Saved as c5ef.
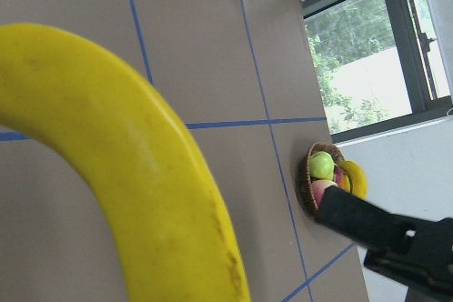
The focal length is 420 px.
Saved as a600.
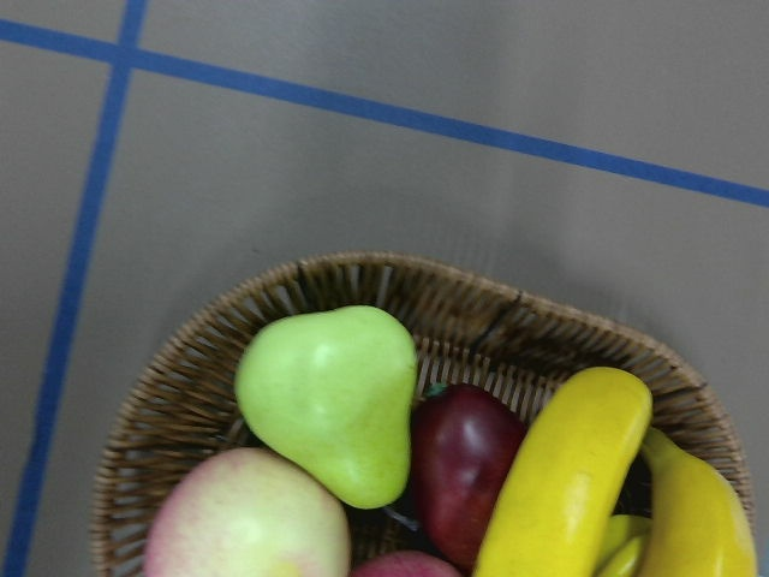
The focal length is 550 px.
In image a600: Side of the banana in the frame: right.
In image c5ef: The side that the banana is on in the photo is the left.
